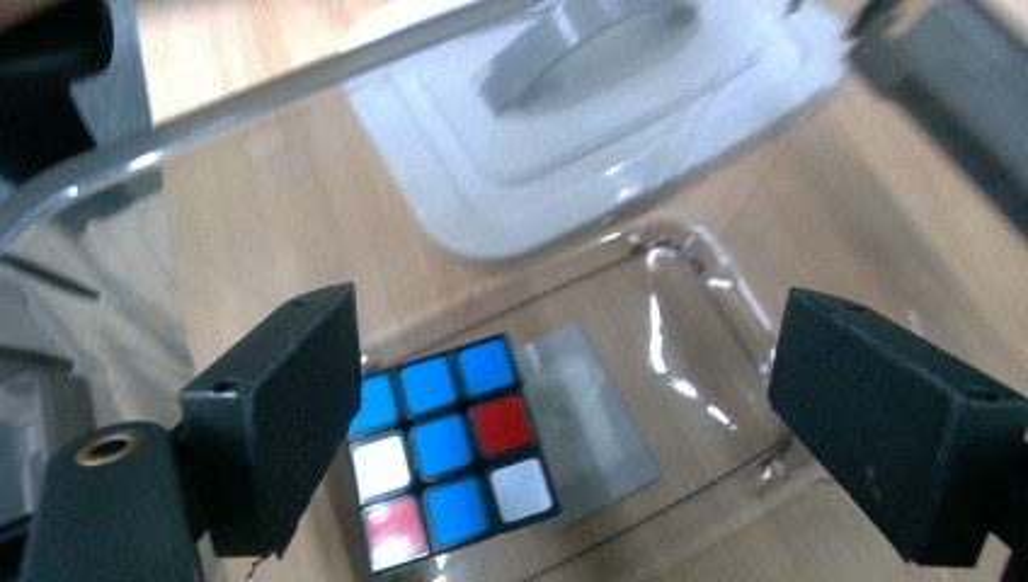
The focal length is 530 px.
If a point cloud filter discards everything beyond a cutoff distance, which of the coloured puzzle cube near [454, 486] or the curved grey handle could survive while the other is cut? the coloured puzzle cube
Suppose you skip the coloured puzzle cube near [454, 486] except when it is farther from the camera than the curved grey handle. Do you skip the coloured puzzle cube near [454, 486]? yes
